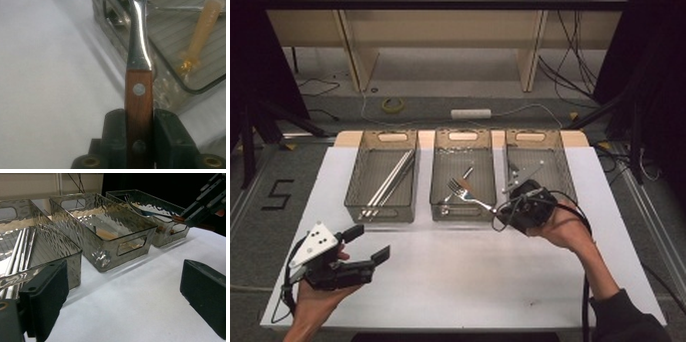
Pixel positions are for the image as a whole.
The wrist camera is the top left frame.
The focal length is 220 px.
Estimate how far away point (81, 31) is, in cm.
24.7
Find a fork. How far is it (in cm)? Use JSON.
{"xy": [138, 76], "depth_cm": 8.9}
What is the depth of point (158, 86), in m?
0.185
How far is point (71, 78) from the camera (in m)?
0.230
